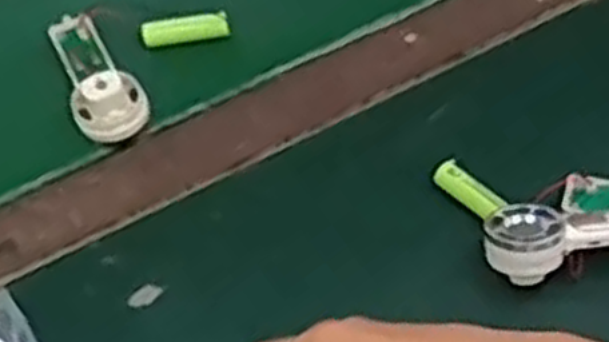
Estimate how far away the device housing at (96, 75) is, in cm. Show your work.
Endpoints: (61, 18), (133, 138)
Physical size ≈ 7.9 cm
Size in the image = √((133 − 61)² + (138 − 18)²) = 140 px
Focal length ≈ 1040 px
Distance from the camera = focal length × physical size / size in the image = 1040 × 7.9 / 140 = 58.7 cm
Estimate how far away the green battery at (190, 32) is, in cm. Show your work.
Endpoints: (140, 35), (228, 22)
Physical size ≈ 5.3 cm
Size in the image = √((228 − 140)² + (35 − 22)²) = 89 px
Distance from the camera = focal length × physical size / size in the image = 1040 × 5.3 / 89 = 61.9 cm
